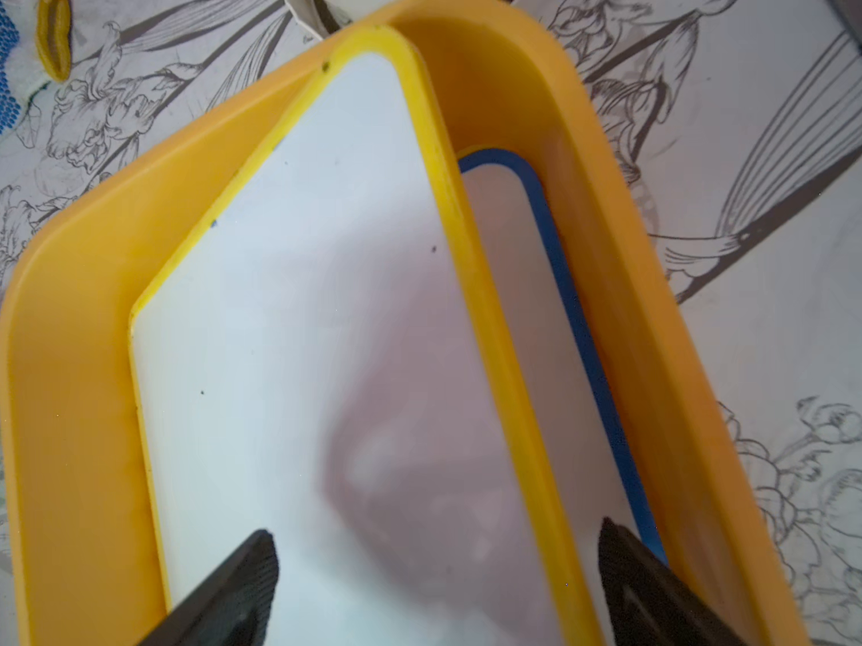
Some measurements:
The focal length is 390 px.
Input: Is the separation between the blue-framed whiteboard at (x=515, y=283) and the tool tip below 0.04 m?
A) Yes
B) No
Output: B)
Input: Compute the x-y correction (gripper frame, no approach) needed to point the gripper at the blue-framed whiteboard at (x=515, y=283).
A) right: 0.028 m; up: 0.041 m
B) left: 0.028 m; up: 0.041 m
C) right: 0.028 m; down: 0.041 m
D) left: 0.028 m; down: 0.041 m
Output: A)
